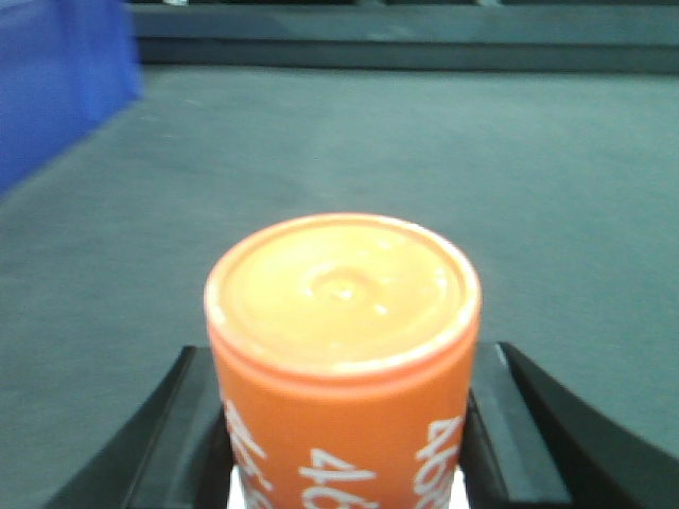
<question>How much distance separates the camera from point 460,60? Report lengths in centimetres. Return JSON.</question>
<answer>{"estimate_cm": 78.8}</answer>
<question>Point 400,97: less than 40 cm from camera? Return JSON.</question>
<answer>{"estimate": false}</answer>
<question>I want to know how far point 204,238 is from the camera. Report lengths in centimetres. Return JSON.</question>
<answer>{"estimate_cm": 42.3}</answer>
